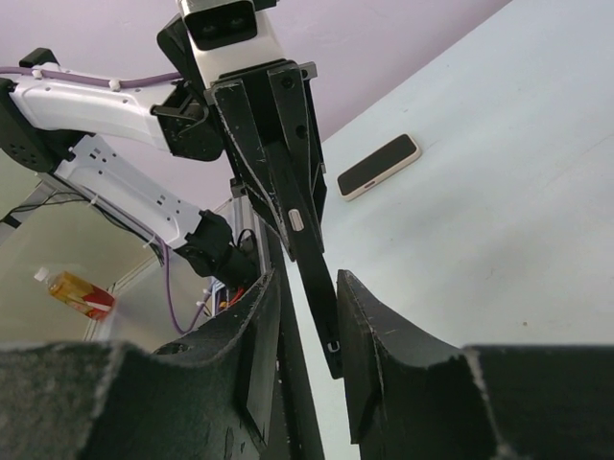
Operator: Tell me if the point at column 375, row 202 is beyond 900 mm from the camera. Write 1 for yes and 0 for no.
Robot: 0
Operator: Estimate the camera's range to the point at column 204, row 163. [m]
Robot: Approx. 0.890 m.
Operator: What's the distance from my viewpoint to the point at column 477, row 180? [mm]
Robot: Approx. 501 mm.
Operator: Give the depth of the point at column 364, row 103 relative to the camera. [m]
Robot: Approx. 0.837 m.
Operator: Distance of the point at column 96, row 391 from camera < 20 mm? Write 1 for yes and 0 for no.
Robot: 0
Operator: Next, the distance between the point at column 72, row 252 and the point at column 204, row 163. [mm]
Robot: Approx. 478 mm.
